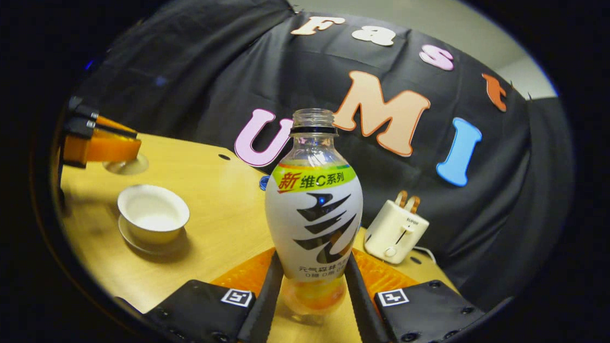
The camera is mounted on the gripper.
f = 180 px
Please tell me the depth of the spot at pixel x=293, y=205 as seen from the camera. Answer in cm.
Around 7.5 cm.
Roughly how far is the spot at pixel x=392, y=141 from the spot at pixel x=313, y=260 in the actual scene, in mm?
Around 502 mm.
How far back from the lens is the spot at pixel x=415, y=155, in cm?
Around 45.6 cm.
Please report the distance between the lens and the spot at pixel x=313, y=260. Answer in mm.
Around 84 mm.
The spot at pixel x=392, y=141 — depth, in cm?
Around 47.9 cm.
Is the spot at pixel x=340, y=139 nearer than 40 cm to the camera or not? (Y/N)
N.
